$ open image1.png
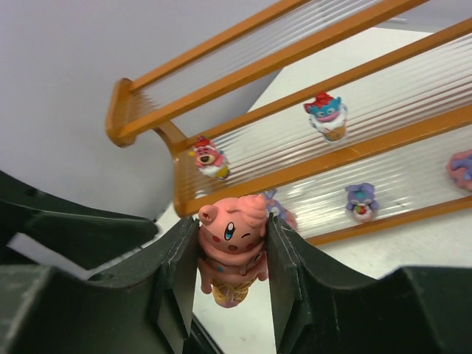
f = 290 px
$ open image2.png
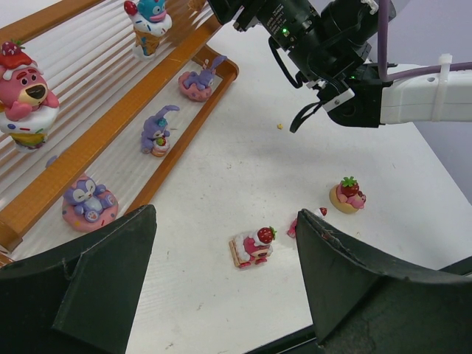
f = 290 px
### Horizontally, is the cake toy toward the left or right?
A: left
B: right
B

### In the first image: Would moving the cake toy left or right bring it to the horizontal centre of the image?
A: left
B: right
A

